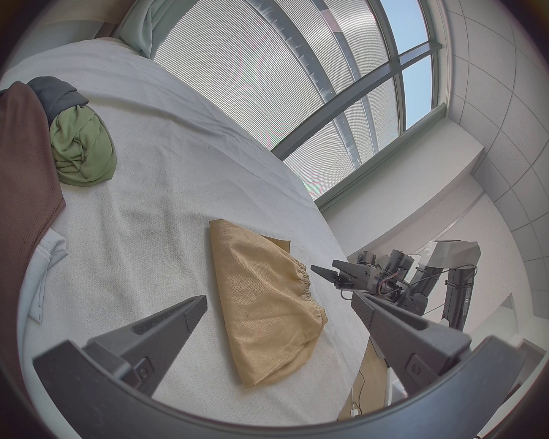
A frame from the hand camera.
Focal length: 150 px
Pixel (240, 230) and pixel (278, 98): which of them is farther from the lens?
pixel (278, 98)
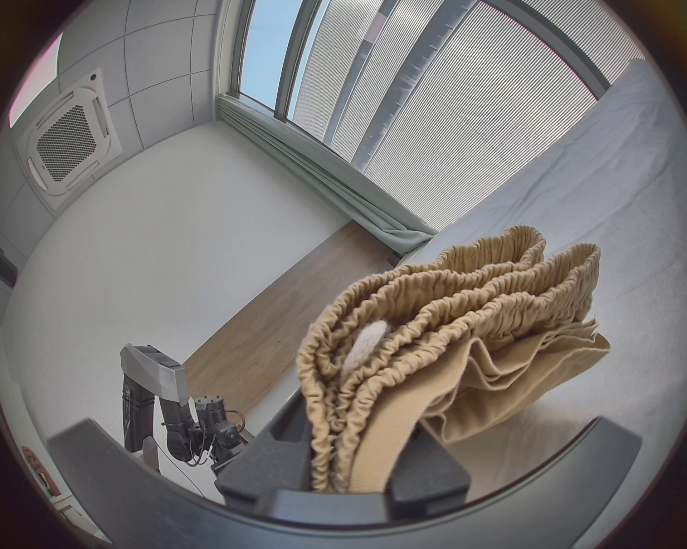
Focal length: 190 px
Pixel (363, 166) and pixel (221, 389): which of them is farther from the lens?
pixel (363, 166)
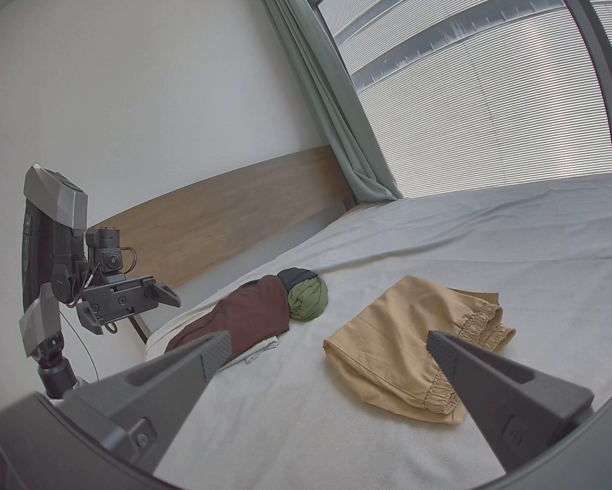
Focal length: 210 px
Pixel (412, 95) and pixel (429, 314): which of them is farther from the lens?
pixel (412, 95)
